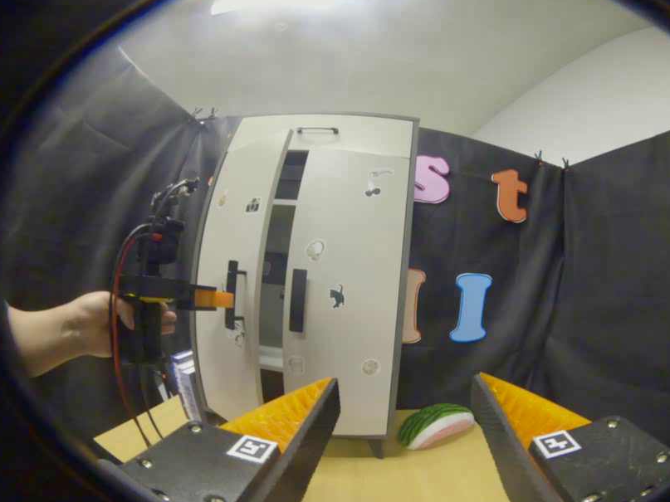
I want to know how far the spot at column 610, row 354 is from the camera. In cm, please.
49.3
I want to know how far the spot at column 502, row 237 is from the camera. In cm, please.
95.2
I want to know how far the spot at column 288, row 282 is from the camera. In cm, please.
60.5
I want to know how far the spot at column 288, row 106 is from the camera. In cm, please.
229.7
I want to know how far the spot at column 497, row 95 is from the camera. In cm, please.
167.0
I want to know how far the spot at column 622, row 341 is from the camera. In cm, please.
46.1
